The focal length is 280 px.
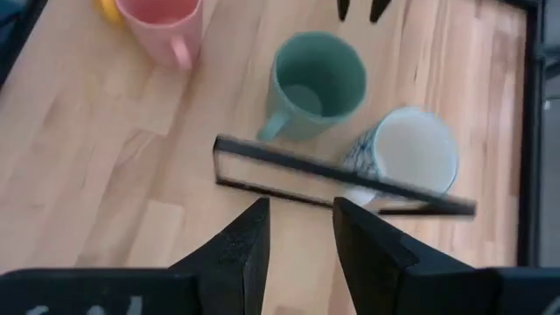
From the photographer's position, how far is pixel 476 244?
1.351 ft

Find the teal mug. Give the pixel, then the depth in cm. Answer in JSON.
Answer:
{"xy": [317, 83], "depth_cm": 36.2}

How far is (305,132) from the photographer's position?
32.3cm

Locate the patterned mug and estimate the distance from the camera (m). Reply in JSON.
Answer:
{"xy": [404, 157], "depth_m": 0.250}

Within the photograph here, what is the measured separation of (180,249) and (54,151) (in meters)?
0.18

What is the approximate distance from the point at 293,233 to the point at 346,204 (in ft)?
0.90

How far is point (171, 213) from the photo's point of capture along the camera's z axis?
1.108ft

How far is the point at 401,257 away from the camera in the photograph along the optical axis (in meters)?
0.06

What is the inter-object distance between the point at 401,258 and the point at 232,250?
0.04m

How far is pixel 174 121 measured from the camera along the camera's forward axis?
358mm

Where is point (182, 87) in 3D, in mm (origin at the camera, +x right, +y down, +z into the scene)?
(-123, -93, 368)

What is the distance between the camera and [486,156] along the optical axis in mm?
443

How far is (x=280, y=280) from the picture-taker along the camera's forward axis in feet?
1.14

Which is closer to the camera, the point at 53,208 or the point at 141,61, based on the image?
the point at 53,208

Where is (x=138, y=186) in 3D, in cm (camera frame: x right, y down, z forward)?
(-16.5, 3.3, 33.6)

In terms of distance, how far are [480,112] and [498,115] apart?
3.5 cm

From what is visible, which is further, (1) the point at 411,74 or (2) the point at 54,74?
(1) the point at 411,74

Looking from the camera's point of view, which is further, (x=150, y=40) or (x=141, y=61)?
(x=141, y=61)

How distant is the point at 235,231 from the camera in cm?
7.6

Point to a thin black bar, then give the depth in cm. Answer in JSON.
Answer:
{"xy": [340, 178], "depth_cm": 19.6}
